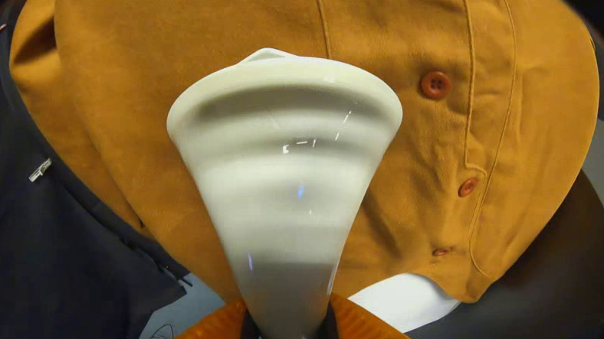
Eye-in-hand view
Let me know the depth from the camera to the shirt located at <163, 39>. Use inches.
3.4 inches.
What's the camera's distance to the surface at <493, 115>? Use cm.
10.8 centimetres.
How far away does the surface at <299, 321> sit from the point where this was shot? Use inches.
3.9 inches.
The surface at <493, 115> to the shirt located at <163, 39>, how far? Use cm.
17.2 centimetres.
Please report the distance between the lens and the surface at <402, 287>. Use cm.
20.1 centimetres.
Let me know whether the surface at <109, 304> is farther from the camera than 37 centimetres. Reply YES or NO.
YES.
